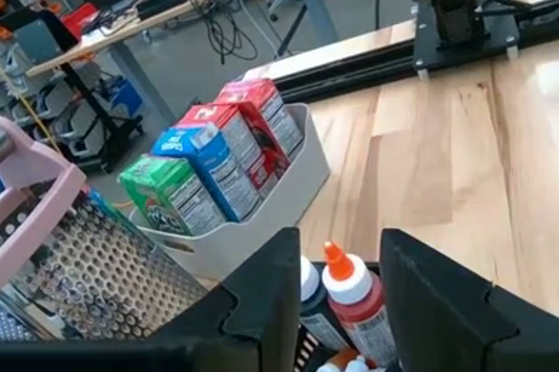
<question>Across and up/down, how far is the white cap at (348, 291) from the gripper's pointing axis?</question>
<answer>right: 1.7 centimetres, down: 10.1 centimetres</answer>
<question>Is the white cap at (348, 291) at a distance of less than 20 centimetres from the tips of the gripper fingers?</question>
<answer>yes</answer>
